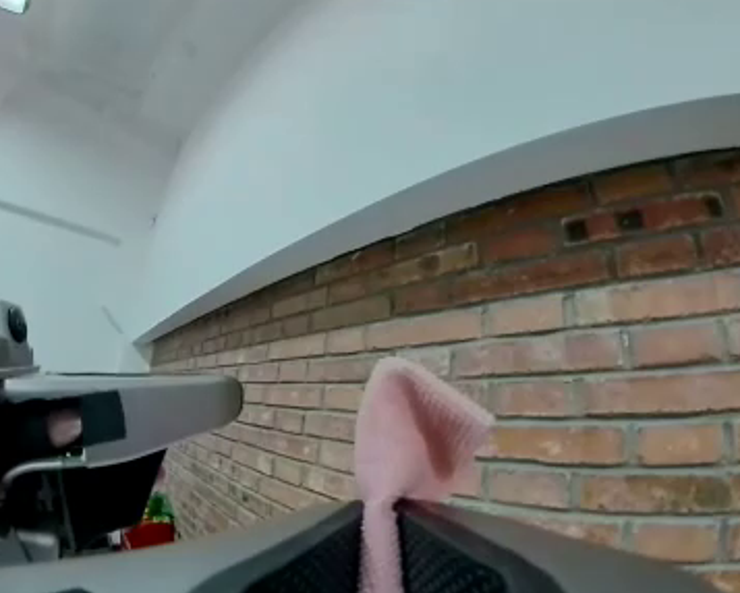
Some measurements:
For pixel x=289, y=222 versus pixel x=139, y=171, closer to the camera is pixel x=289, y=222.
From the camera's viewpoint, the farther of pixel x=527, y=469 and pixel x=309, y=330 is pixel x=309, y=330.
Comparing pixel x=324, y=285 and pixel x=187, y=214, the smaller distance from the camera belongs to pixel x=324, y=285.
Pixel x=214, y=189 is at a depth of 115.8cm.
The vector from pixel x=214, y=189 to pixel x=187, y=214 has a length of 33.5cm.
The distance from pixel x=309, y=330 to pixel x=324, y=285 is 11.3cm.
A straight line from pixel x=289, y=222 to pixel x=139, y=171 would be 242.3cm long.
